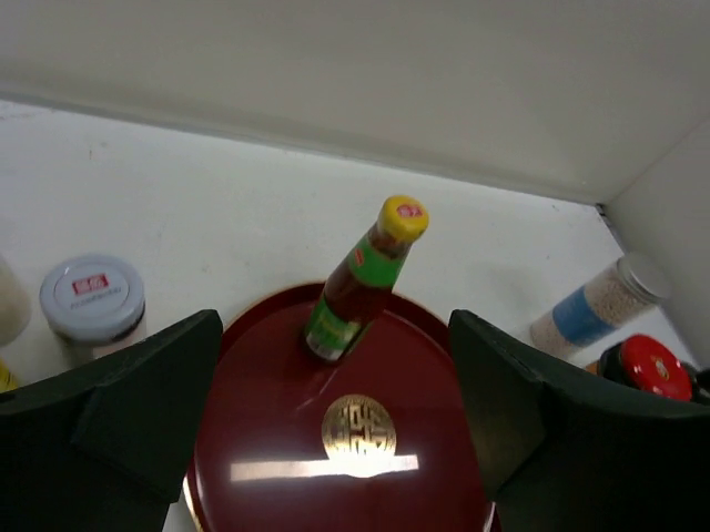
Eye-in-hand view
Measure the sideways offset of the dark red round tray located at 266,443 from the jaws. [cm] 6.1 cm left.
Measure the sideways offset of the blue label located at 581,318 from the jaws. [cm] 26.3 cm right.
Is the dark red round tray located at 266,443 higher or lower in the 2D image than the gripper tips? Lower.
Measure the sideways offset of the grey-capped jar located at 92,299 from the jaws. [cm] 16.3 cm left.
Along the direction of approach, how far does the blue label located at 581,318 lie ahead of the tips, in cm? 17.8 cm.
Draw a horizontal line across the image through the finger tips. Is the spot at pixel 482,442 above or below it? Below.
